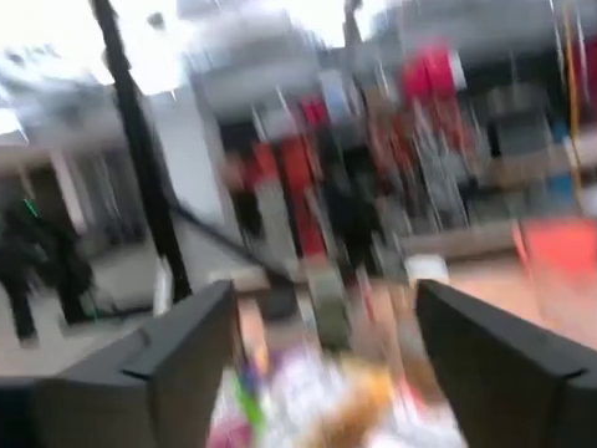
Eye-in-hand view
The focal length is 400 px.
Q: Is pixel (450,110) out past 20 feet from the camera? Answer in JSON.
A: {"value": false}
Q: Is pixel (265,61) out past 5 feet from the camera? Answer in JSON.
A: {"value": true}
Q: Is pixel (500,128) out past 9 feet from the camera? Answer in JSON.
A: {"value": false}
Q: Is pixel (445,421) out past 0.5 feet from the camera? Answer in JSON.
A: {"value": true}
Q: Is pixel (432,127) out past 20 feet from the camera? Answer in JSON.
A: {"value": false}
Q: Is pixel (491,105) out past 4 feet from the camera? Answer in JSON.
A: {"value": true}
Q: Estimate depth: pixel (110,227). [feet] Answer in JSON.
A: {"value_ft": 3.1}
